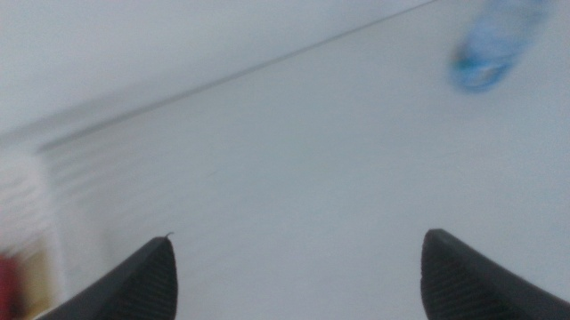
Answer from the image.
[request] Estimate the camera's range to the bottle at (485, 58).
[reply] Measured from the camera, the bottle at (485, 58) is 44.5 centimeters away.
[request] From the jaws, how far left or right is the bottle at (485, 58)?
[reply] The lateral move that lines the hand up with the bottle at (485, 58) is 21.6 centimeters right.
[request] In the wrist image, what vertical offset does the bottle at (485, 58) have from the end effector's pointing axis?
[reply] In the end effector frame, the vertical misalignment between the approach axis and the bottle at (485, 58) is 1.8 centimeters up.
